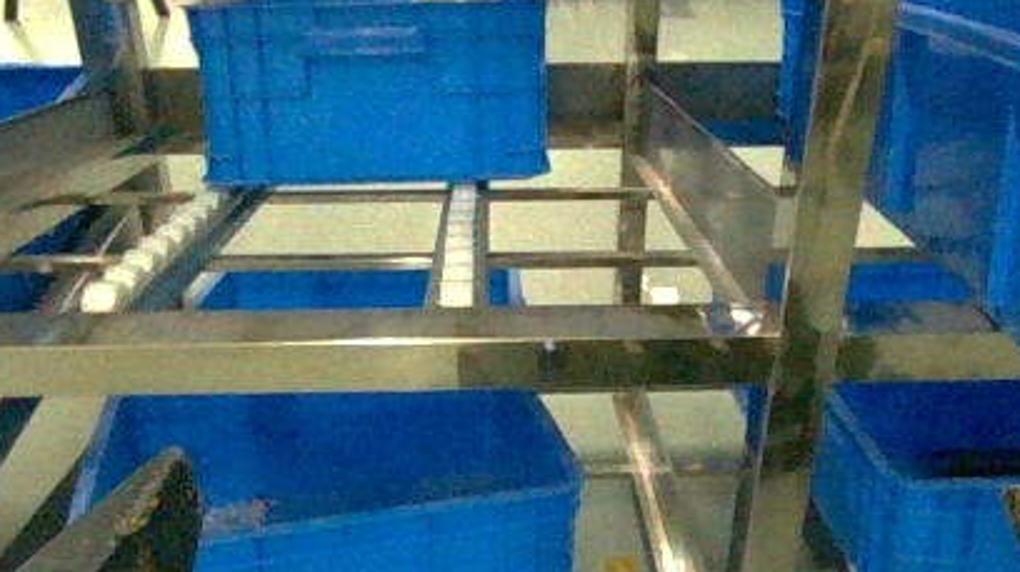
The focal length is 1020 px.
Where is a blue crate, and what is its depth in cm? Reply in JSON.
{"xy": [331, 86], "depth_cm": 88.2}
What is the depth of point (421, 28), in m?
0.87
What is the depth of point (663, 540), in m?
1.11
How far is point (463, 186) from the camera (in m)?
0.94
